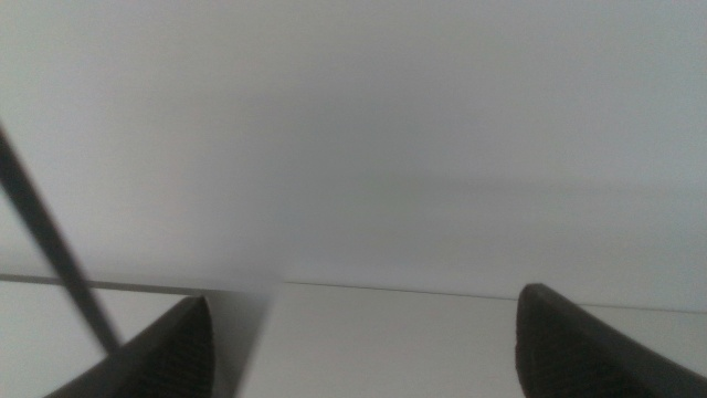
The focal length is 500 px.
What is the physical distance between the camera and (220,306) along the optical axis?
76.8cm

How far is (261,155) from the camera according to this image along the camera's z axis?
57.6 centimetres

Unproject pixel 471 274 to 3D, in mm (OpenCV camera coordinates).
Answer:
(152, 97, 647)

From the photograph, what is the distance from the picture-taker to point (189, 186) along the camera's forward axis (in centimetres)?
62.1

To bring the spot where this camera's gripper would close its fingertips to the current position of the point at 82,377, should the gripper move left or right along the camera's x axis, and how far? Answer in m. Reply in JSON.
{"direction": "left", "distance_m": 0.049}

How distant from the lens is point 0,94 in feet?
1.88

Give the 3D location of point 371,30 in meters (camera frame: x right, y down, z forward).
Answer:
(0.017, -0.158, 0.469)

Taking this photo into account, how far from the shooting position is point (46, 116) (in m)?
0.58

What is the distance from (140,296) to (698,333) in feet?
2.40

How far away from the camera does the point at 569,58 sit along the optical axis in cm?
46.0

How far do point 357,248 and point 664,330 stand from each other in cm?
38.8

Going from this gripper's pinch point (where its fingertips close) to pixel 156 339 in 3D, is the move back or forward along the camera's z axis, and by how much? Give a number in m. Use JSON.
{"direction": "back", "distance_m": 0.025}

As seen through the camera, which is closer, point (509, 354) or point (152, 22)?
point (152, 22)

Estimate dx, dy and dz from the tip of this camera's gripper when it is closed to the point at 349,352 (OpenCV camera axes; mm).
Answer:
(-8, 159, 503)

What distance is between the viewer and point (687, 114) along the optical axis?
1.558ft

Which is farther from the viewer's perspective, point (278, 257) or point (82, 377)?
point (278, 257)

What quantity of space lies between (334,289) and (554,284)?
0.950 ft

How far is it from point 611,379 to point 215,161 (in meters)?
0.56

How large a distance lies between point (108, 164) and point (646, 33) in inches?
23.32

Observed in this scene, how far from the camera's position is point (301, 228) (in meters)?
0.64

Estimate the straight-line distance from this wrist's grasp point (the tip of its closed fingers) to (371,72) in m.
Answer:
0.41

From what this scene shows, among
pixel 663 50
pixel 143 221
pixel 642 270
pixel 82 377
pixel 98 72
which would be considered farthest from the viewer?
pixel 143 221

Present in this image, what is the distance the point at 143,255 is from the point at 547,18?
0.59m

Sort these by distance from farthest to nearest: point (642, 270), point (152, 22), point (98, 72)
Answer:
point (642, 270) > point (98, 72) > point (152, 22)

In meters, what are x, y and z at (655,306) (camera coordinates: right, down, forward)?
(0.382, 0.136, 0.636)

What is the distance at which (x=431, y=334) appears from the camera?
0.63m

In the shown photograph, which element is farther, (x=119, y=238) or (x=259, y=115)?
(x=119, y=238)
